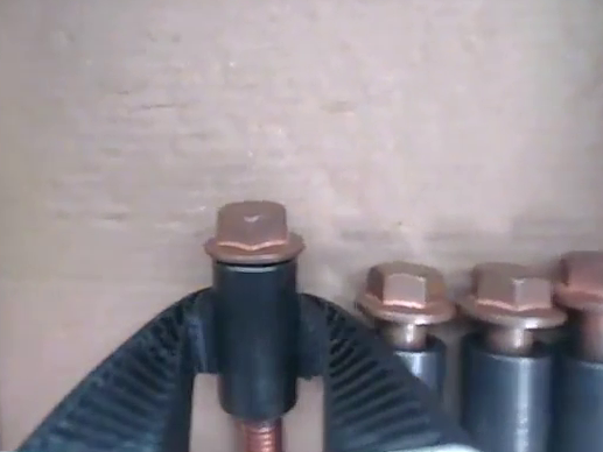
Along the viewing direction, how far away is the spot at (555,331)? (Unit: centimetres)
12.0
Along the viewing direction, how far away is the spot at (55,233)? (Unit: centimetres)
14.4
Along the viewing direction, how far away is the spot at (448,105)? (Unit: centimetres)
12.3
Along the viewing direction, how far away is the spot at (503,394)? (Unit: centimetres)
11.6
